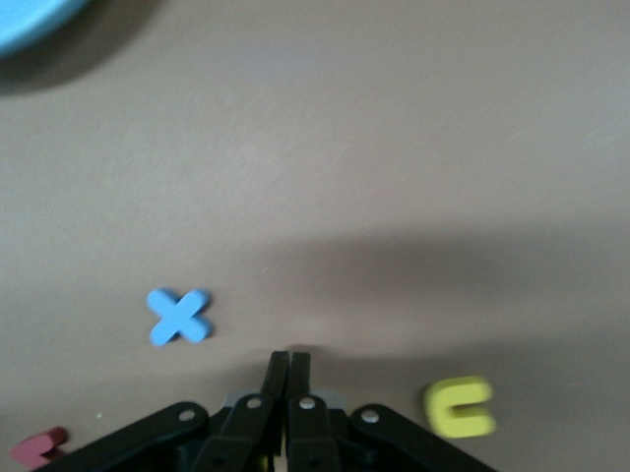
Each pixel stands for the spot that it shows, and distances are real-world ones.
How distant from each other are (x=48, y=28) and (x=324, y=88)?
108mm

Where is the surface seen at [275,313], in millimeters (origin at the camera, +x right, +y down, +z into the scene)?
(-19, 34, 169)

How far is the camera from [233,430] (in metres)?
0.104

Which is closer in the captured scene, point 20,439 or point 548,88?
point 548,88

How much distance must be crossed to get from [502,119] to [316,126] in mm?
79

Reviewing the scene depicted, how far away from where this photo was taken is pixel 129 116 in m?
0.168

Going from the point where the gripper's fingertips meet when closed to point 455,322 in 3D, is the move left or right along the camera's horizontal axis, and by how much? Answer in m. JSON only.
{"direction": "right", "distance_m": 0.071}

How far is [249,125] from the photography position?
0.165m

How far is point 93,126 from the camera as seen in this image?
6.65 inches

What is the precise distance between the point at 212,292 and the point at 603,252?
170mm

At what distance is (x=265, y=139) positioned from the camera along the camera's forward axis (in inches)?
6.51

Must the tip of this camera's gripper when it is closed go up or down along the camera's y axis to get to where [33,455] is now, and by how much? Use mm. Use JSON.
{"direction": "down", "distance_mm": 39}

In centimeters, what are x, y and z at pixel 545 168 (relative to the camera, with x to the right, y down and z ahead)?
(9.7, -2.9, 16.0)

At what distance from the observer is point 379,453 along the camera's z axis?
10.2 cm

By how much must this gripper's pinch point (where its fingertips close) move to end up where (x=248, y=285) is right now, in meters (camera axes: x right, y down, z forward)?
(-0.020, -0.038, 0.005)

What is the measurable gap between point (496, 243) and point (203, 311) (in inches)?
5.19

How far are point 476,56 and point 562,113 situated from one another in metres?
0.043

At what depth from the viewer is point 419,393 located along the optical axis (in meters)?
0.168

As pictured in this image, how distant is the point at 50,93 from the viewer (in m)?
0.169

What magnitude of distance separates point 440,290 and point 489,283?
0.021m

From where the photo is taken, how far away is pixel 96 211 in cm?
17.1

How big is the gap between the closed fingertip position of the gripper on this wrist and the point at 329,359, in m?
0.018

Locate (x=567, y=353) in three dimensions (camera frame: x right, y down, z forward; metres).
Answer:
(0.108, 0.050, 0.164)
